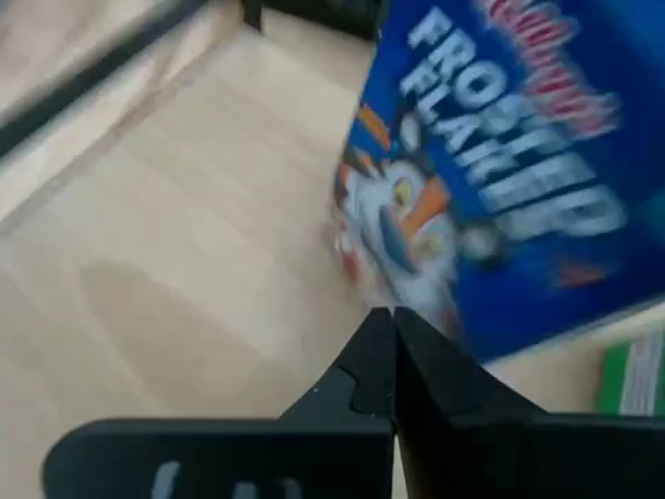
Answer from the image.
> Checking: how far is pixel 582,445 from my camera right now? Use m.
0.033 m.
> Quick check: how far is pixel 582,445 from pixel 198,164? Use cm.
15.7 cm.
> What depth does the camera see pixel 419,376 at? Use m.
0.072 m.
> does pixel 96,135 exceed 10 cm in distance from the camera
Yes.
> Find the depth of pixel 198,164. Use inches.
6.6 in.
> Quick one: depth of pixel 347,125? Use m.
0.189 m.
